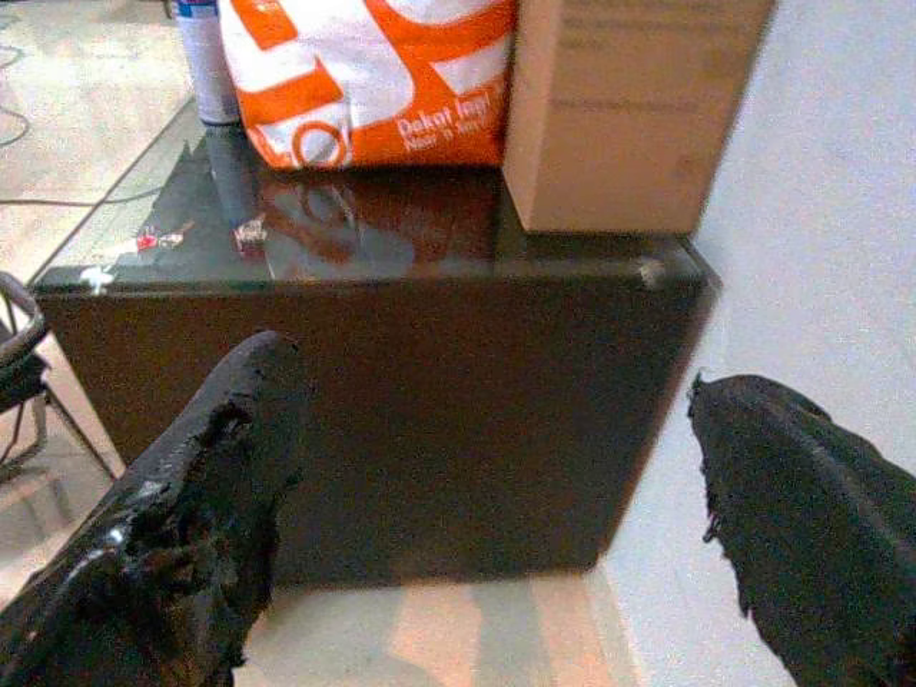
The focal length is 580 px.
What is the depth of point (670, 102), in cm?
46.5
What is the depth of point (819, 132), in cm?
39.5
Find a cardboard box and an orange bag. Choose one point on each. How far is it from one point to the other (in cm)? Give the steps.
Cardboard box: at (630, 100), depth ~ 46.1 cm
Orange bag: at (375, 72), depth ~ 55.0 cm
Gap in the image plane ~ 22.4 cm
Depth gap = 55.0 - 46.1 = 8.9 cm
Distance = sqrt(gap in the image plane**2 + depth gap**2) = sqrt(22.4**2 + 8.9**2) = 24.1 cm
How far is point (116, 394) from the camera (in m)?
0.531
